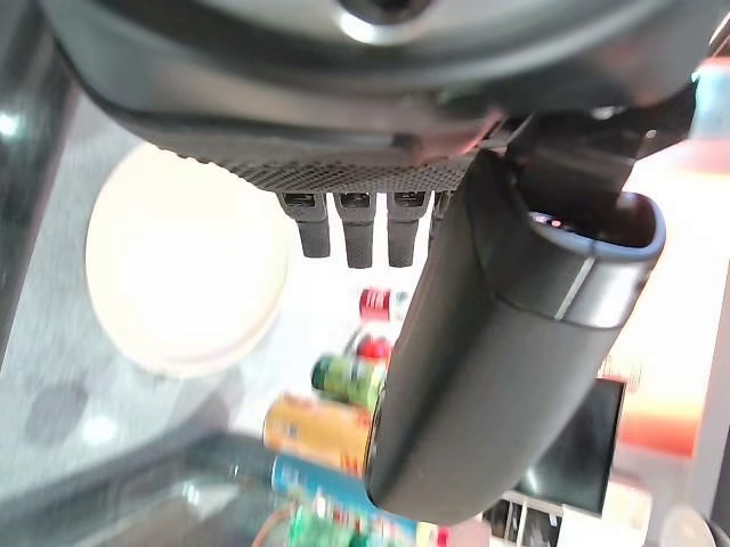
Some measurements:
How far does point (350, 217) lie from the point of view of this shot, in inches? 5.6 in
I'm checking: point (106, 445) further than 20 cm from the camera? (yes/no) yes
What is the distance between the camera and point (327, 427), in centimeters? 36.2 cm
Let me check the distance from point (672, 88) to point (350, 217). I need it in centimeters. 11.1 cm
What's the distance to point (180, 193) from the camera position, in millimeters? 262 mm
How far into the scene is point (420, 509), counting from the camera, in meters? 0.086 m
